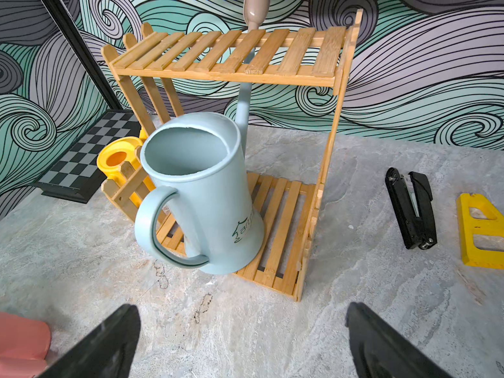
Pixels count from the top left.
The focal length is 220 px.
whats the distance to the black stapler @ (414, 213) from the gripper fingers
A. 0.406 meters
B. 0.878 meters
C. 0.188 meters
D. 1.898 meters
A
wrist view, how much up or down to line the jaws with the rack @ (152, 58)?
A. up by 0.106 meters
B. down by 0.106 meters
A
how much further does the gripper need to advance to be level with the rack @ (152, 58)
A. 0.141 meters
B. 0.482 meters
C. 0.261 meters
C
Gripper needs to go left or right to reach the rack @ (152, 58)?
A. left
B. right
A
